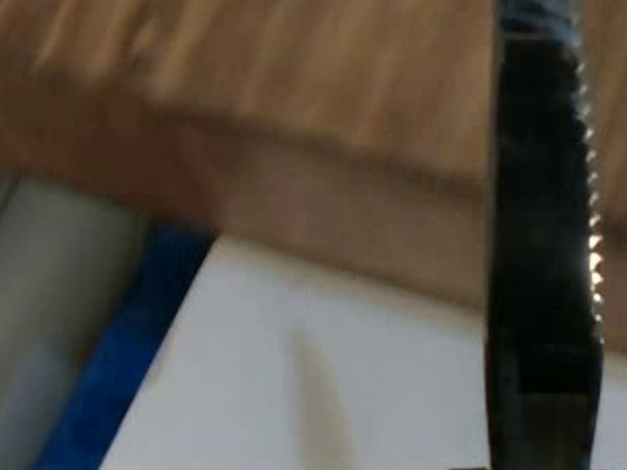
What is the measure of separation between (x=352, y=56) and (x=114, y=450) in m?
0.20

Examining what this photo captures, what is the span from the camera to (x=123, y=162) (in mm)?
442

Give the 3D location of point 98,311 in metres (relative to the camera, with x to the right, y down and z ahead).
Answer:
(-0.121, 0.043, 0.703)

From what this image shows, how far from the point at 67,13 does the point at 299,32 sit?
7.2cm

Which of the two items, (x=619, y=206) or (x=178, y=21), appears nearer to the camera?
(x=619, y=206)

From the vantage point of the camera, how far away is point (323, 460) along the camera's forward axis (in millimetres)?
453

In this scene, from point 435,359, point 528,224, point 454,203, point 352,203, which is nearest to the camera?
point 528,224

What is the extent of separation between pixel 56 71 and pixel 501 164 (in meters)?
0.25

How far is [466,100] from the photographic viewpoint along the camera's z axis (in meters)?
0.34

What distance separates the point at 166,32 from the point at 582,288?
0.775 feet

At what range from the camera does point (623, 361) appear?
1.447ft

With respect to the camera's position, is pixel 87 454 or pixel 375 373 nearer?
pixel 375 373

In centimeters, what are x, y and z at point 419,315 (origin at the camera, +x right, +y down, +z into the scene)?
(3.9, 3.0, 46.3)

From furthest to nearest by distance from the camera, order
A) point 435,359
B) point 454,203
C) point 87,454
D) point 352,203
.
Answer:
point 87,454
point 435,359
point 352,203
point 454,203

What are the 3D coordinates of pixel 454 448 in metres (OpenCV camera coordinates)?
(0.050, 0.076, 0.443)

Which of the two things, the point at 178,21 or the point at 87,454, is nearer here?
the point at 178,21

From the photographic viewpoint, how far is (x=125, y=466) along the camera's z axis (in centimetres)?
47.0

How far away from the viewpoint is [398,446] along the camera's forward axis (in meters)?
0.45

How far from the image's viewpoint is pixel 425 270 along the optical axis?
0.43 m

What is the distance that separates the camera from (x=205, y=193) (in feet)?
1.45

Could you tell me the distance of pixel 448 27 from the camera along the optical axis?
0.34m

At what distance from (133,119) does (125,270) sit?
321 millimetres

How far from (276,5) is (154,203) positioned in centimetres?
14.4
